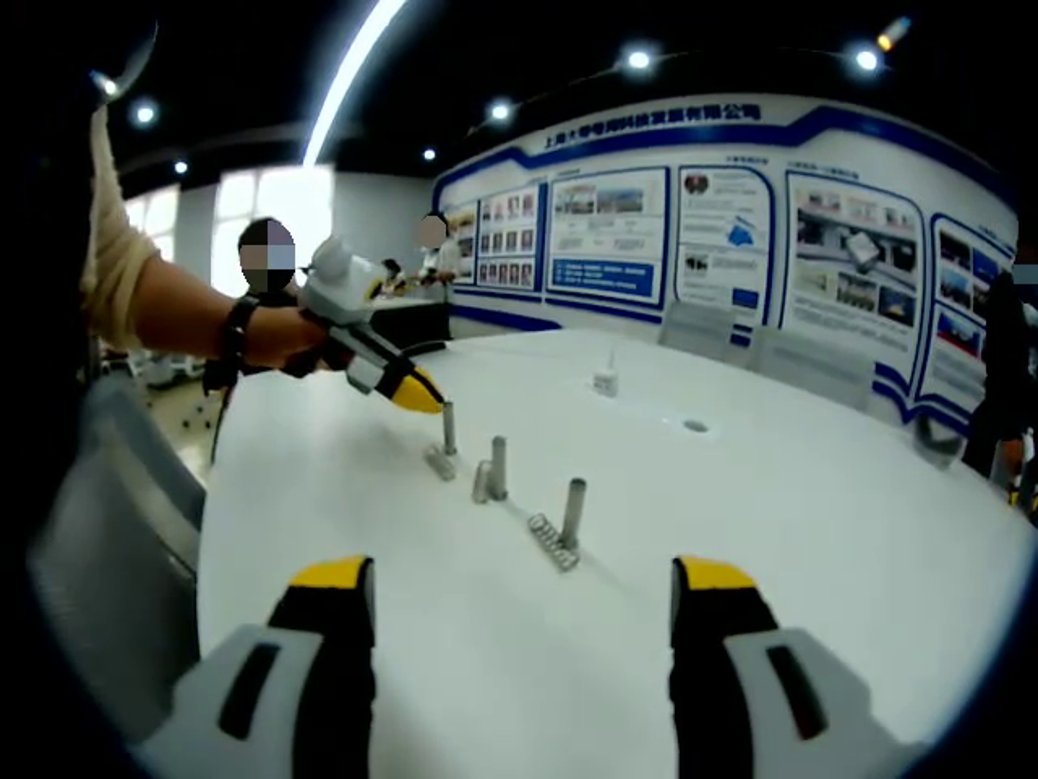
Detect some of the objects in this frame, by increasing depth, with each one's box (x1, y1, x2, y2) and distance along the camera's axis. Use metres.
- metal cylindrical rod: [560, 479, 587, 550], 0.218 m
- metal cylindrical rod: [488, 435, 508, 500], 0.288 m
- metal cylindrical rod: [443, 401, 457, 456], 0.353 m
- small white device: [592, 346, 618, 398], 0.546 m
- blue white poster board: [675, 166, 774, 326], 1.647 m
- gray chair: [658, 302, 736, 362], 1.761 m
- blue white poster board: [548, 167, 668, 307], 2.348 m
- blue white poster board: [477, 185, 540, 291], 3.200 m
- blue white poster board: [444, 201, 478, 286], 3.796 m

